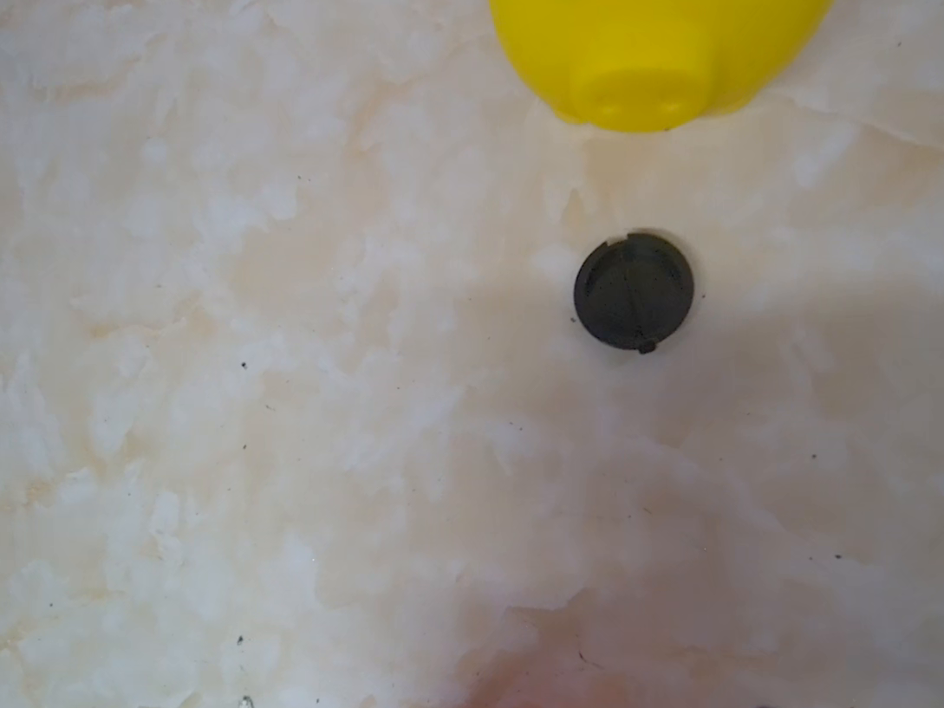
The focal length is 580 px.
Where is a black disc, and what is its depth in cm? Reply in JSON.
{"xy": [633, 292], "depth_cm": 19.1}
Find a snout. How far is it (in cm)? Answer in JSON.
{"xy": [644, 79], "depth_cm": 15.0}
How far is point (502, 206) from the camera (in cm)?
21.9
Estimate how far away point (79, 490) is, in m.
0.252
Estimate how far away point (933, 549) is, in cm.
15.9
